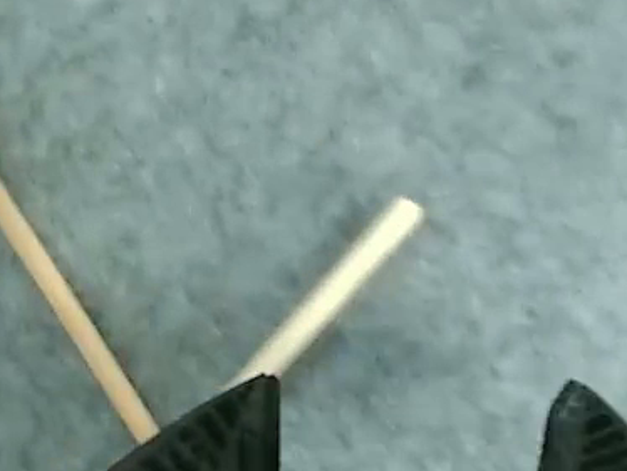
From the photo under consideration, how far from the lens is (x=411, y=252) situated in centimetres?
16.4

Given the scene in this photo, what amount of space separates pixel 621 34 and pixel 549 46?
0.014 meters

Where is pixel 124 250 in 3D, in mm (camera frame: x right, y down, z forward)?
(-45, 4, 182)

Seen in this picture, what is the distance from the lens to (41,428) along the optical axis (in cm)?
19.2

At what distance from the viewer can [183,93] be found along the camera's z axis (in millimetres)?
175

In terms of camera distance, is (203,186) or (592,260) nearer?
(592,260)

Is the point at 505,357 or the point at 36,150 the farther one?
the point at 36,150

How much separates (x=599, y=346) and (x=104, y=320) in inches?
4.48

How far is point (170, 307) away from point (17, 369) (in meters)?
0.046

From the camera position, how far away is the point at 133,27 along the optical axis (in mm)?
176

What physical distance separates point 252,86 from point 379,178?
0.036 m

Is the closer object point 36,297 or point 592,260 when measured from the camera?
point 592,260

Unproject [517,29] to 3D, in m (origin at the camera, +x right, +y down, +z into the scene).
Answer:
(0.042, -0.042, 0.155)

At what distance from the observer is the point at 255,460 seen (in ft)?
0.385

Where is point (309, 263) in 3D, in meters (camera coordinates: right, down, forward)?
(-0.001, 0.006, 0.170)

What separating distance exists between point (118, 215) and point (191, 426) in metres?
0.082

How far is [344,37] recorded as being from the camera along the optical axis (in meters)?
0.164

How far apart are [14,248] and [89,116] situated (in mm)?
37

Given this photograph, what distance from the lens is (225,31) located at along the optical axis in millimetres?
171

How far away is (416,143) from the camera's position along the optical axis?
0.532 feet

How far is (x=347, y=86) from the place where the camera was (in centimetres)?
16.5
